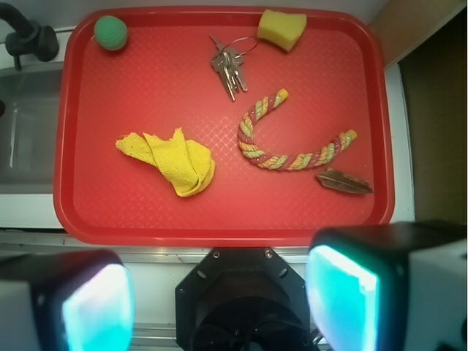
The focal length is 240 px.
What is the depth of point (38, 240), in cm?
29.1
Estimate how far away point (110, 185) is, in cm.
29.4
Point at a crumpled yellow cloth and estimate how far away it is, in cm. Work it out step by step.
Position in the image: (173, 162)
Edges: (143, 133), (208, 184)
Span in pixels = √((208 - 143)² + (184 - 133)²) = 83 px
True span ≈ 9.3 cm
Distance = focal length × true span / span in pixels = 240 × 9.3 / 83 = 26.9 cm
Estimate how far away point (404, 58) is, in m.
0.30
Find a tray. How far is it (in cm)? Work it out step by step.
Position in the image: (292, 213)
Edges: (58, 126), (389, 126)
Span in pixels = 389 - 58 = 331 px
True span ≈ 41.2 cm
Distance = focal length × true span / span in pixels = 240 × 41.2 / 331 = 29.9 cm
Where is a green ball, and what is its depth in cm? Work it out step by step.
Position in the image: (110, 33)
Edges: (110, 15), (110, 50)
Span in pixels = 50 - 15 = 35 px
True span ≈ 4.4 cm
Distance = focal length × true span / span in pixels = 240 × 4.4 / 35 = 30.2 cm
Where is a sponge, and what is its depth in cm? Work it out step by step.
Position in the image: (281, 29)
Edges: (261, 17), (301, 35)
Span in pixels = √((301 - 261)² + (35 - 17)²) = 44 px
True span ≈ 5.4 cm
Distance = focal length × true span / span in pixels = 240 × 5.4 / 44 = 29.5 cm
